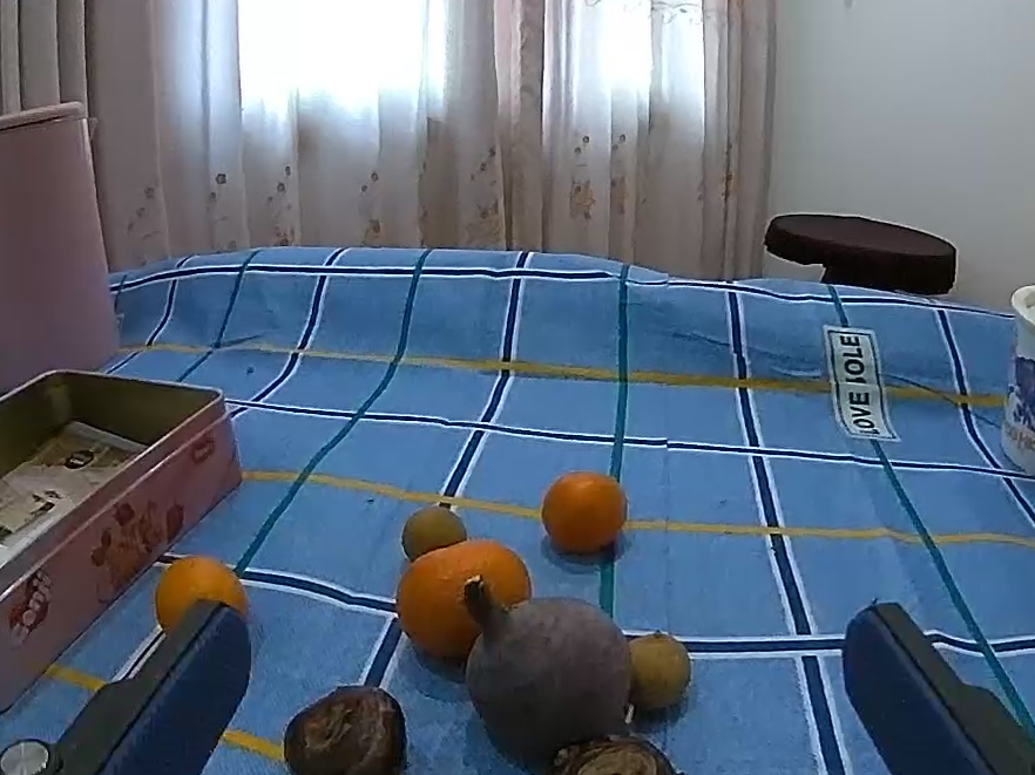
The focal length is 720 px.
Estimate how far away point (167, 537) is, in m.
0.294
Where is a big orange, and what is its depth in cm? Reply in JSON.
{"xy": [433, 616], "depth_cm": 23.0}
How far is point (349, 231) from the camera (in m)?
1.374
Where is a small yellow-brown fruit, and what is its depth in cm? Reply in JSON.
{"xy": [662, 668], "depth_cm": 21.8}
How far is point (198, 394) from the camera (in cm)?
34.6
